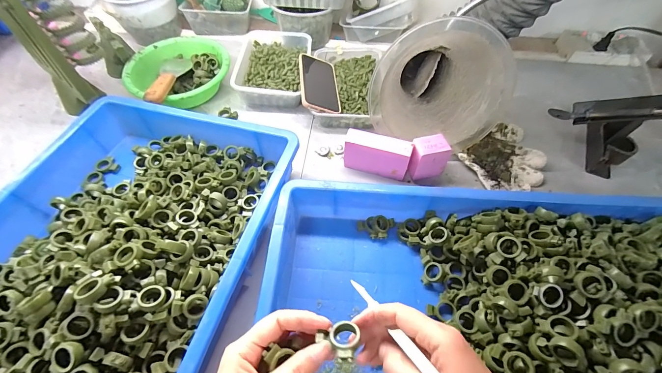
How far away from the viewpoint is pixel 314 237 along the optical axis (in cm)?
45.5

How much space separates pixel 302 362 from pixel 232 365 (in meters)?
0.057

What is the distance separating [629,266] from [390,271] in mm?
281

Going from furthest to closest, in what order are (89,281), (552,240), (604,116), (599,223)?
(604,116)
(599,223)
(552,240)
(89,281)

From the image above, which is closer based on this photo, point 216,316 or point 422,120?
point 216,316

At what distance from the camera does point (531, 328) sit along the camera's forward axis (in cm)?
32.3

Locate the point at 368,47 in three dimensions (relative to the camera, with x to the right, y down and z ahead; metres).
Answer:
(0.091, -0.340, 0.730)

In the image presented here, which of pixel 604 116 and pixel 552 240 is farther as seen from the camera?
pixel 604 116

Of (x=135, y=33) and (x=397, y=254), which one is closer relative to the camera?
(x=397, y=254)

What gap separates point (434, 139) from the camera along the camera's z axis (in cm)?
48.4

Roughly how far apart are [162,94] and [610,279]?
0.704 metres

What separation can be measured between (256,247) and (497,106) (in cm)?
43.8

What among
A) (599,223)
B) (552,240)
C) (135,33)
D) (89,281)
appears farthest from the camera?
(135,33)

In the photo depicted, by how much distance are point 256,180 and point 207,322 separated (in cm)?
22.8

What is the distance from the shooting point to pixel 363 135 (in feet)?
1.632

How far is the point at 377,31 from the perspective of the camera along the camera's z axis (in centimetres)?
72.5

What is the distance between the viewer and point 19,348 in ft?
1.040

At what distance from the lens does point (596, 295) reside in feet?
1.051

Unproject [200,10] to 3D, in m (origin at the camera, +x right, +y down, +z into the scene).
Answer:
(-0.313, -0.420, 0.713)

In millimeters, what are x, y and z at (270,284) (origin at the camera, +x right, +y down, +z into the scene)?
(-69, 113, 344)

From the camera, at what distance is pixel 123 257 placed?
0.344 meters

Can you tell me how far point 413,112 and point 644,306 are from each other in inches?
16.33

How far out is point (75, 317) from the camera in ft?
1.000
